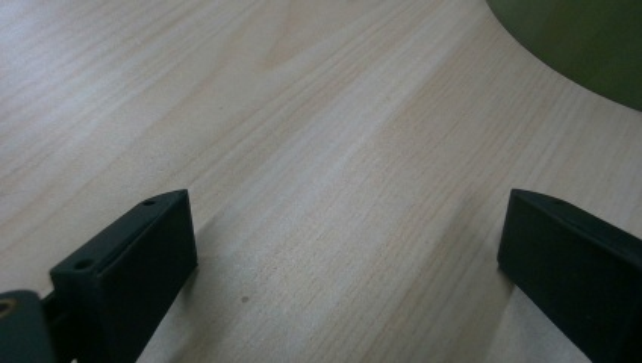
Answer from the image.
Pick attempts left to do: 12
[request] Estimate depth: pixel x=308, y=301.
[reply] 3.7 in
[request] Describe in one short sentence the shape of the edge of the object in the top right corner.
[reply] Its visible edge is smoothly curved.
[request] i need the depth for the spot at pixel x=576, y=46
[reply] 4.9 in
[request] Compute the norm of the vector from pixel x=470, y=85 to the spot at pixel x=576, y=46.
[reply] 1.6 in
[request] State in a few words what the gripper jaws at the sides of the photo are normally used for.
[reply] Grasping and holding objects
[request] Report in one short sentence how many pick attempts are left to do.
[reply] There are 12 pick attempts left to do.
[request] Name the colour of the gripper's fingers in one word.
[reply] Black
